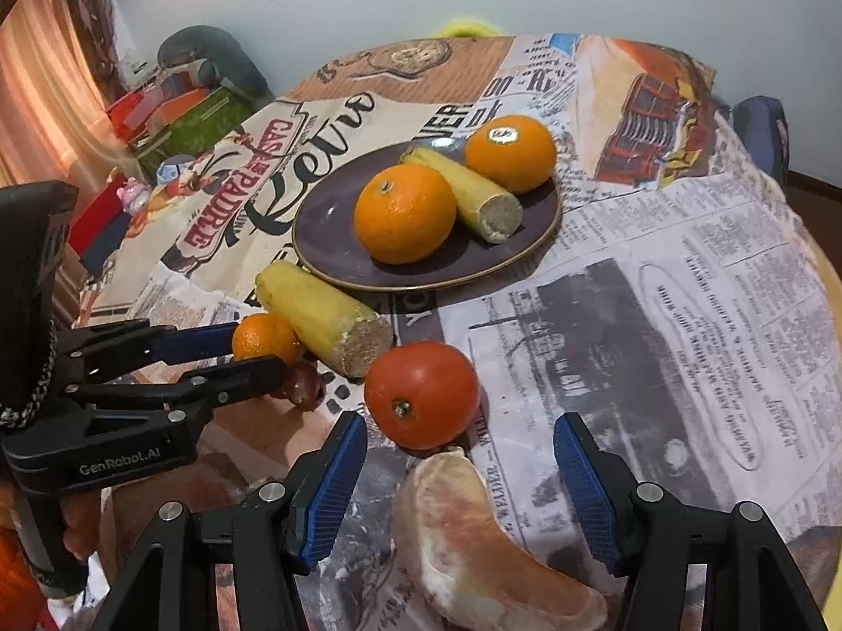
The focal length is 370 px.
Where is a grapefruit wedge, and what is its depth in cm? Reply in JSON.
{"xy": [486, 584], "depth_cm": 11.0}
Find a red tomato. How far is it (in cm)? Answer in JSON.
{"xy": [420, 393], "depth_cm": 14.3}
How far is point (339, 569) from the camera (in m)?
0.131
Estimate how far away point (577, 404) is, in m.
0.167
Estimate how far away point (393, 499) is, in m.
0.152
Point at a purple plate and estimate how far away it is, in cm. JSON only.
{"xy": [327, 246], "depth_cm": 24.1}
